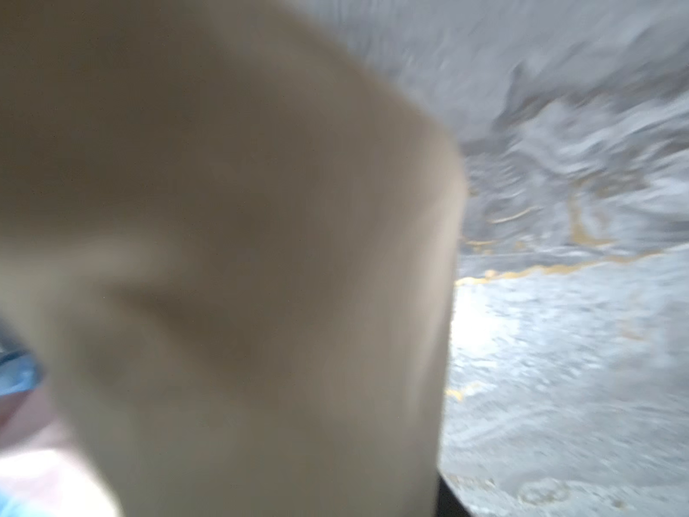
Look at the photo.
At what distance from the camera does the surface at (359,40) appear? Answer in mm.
Somewhere near 96 millimetres.

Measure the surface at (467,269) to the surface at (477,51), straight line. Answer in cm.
That's roughly 7.0 centimetres.

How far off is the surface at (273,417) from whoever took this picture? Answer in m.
The surface at (273,417) sits about 0.101 metres away.

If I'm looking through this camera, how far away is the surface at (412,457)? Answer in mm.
72 millimetres, roughly.

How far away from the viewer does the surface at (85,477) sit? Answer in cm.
That's 9.9 centimetres.

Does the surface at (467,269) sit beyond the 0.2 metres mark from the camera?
No.

